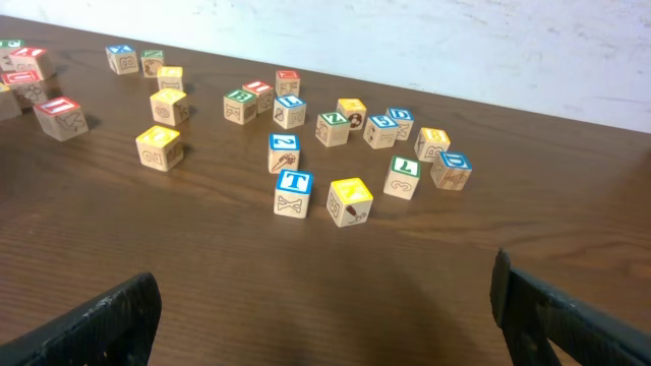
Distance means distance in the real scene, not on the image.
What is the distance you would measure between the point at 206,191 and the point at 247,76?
0.271 meters

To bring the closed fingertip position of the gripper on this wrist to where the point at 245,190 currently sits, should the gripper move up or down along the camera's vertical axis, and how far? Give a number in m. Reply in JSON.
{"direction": "up", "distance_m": 0.026}

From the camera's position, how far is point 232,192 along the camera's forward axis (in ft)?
1.025

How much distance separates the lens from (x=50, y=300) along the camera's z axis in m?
0.213

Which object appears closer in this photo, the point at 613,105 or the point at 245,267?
the point at 245,267

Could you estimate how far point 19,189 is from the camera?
11.03 inches

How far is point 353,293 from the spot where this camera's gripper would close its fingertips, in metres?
0.162

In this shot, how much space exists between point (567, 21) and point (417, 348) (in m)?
0.518

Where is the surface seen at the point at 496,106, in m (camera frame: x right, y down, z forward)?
(0.297, -0.128, 0.559)

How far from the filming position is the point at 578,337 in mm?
65

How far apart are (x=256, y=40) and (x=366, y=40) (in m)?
0.183

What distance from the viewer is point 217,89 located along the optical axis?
46.9 centimetres

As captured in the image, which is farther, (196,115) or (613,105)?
(613,105)

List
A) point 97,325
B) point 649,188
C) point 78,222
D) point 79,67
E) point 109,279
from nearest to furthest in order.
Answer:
point 97,325, point 109,279, point 78,222, point 649,188, point 79,67

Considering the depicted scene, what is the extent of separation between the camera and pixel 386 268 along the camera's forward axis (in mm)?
268

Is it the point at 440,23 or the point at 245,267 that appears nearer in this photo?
the point at 245,267

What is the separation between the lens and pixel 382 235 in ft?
0.973

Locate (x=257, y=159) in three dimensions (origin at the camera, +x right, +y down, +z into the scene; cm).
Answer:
(-7.0, -2.4, 35.7)

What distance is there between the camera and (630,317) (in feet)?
0.861

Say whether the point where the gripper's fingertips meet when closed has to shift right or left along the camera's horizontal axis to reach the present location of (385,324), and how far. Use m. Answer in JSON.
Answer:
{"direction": "right", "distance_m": 0.044}

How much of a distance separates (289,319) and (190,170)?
18.4 cm

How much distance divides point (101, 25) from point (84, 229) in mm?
483

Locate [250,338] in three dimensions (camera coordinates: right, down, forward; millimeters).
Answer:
(-46, 101, 212)

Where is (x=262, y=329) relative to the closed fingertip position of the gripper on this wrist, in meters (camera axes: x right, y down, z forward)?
(-0.039, 0.063, 0.122)

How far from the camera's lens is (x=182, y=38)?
56.7 cm

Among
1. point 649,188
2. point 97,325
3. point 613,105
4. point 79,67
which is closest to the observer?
point 97,325

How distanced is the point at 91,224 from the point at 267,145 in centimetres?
18.4
